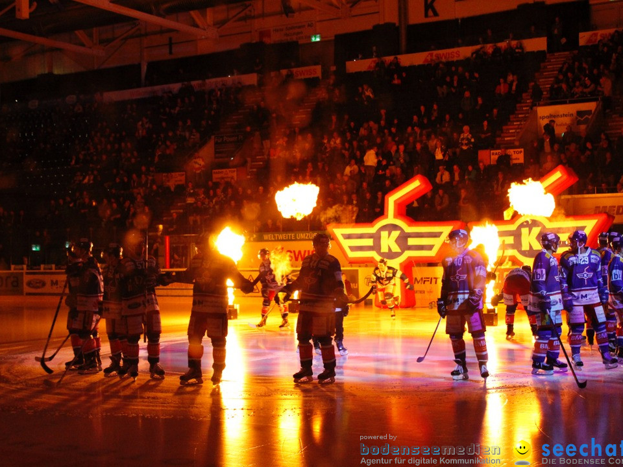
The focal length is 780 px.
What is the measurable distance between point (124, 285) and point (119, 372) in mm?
1388

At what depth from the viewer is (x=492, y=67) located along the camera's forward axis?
29.2m

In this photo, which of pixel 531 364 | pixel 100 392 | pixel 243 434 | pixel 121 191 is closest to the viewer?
pixel 243 434

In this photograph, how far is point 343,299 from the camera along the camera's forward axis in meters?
10.9

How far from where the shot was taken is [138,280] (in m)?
11.1

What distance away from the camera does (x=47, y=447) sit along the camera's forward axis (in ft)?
23.4

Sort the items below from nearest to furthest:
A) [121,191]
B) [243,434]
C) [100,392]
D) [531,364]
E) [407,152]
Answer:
[243,434]
[100,392]
[531,364]
[407,152]
[121,191]

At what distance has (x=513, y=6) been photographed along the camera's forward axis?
32042mm

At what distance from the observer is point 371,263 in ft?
82.9

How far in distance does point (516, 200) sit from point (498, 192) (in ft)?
14.5

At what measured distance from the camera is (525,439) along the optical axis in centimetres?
712

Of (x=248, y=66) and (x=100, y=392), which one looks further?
(x=248, y=66)

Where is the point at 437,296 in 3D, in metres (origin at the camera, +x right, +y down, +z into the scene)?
(3.94, 1.99, 24.43)

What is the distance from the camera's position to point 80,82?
1652 inches

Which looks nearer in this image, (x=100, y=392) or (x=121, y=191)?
(x=100, y=392)

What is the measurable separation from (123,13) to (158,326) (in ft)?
71.6

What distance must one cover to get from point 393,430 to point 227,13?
3393cm

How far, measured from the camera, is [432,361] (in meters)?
12.5

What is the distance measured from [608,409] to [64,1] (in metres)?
31.5

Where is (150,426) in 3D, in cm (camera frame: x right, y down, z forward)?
(-164, 198, 797)

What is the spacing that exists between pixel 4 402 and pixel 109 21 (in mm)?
27663

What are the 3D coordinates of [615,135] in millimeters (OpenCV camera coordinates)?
(9948, -3217, 25428)

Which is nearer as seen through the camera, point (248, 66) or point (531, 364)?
point (531, 364)
